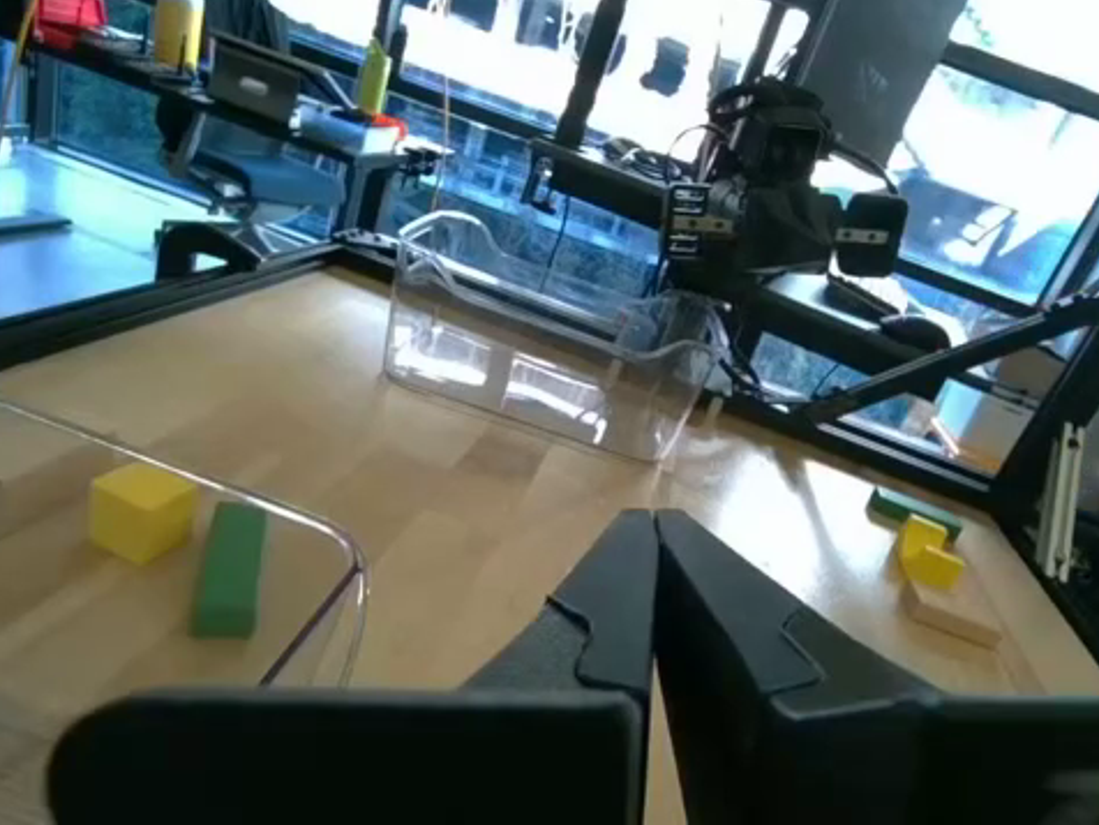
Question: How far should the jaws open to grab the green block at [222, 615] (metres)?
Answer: 0.024

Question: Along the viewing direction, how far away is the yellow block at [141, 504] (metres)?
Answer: 0.327

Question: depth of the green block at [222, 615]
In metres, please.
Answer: 0.306

